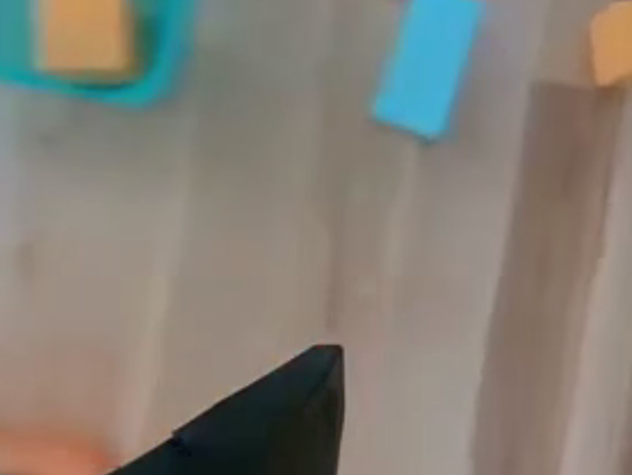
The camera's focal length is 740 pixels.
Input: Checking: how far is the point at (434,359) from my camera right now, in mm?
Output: 314 millimeters
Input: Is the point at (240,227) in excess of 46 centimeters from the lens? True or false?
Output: false
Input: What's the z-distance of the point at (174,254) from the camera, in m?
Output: 0.317 meters
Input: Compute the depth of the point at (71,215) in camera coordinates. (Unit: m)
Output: 0.318 meters
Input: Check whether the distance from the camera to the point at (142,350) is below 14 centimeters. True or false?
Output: false
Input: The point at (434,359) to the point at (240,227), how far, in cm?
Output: 9.9 centimeters
